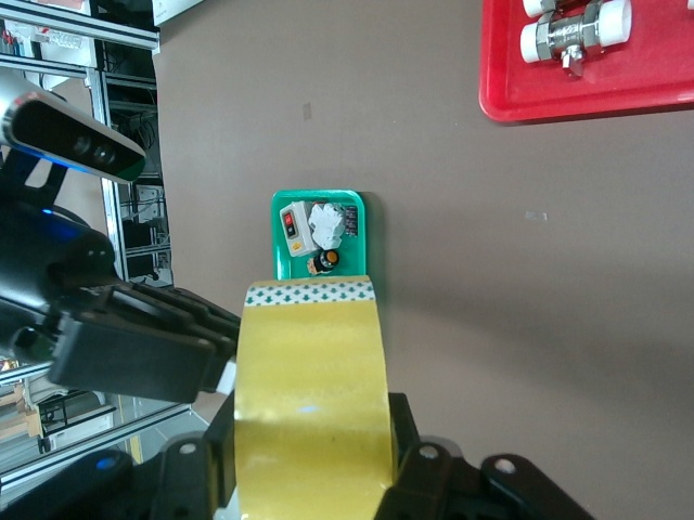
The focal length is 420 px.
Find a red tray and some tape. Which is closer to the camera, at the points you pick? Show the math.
Red tray: pixel (642, 73), depth ≈ 43.7 cm
Tape: pixel (311, 416), depth ≈ 14.6 cm
Depths: 14.6 < 43.7
Closer: tape
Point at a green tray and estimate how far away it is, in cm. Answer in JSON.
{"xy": [290, 268], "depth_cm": 89.7}
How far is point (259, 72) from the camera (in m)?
0.90
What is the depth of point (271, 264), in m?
0.97
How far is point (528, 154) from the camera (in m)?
0.54
